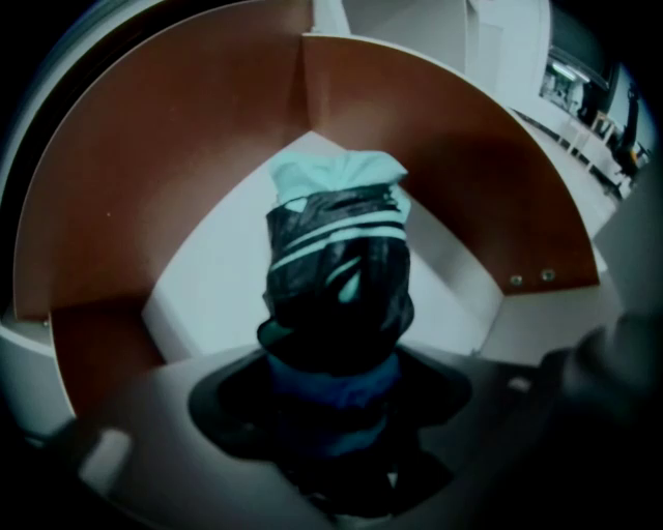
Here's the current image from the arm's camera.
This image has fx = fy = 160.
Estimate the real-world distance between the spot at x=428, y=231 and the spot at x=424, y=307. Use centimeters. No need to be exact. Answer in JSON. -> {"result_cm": 6}
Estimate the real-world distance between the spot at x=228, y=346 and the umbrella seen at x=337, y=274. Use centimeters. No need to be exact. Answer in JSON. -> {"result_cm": 10}
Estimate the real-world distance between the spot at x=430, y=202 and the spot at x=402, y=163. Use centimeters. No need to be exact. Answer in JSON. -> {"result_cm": 4}
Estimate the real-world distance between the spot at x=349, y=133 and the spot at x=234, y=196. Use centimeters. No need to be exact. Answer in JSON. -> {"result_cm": 11}
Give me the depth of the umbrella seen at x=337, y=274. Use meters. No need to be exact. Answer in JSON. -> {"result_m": 0.06}
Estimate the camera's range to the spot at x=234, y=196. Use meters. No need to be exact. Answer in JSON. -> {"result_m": 0.12}
